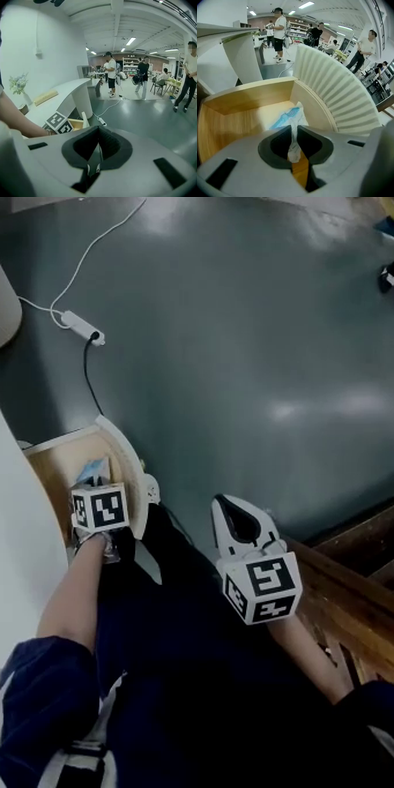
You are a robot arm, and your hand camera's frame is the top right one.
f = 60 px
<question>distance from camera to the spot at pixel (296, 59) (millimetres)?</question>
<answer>100mm</answer>
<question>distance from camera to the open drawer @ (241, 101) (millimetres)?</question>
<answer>116mm</answer>
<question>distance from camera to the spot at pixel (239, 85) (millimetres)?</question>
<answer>726mm</answer>
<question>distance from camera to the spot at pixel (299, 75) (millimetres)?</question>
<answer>123mm</answer>
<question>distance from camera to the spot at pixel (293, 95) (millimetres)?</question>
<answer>173mm</answer>
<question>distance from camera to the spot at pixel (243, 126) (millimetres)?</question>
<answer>131mm</answer>
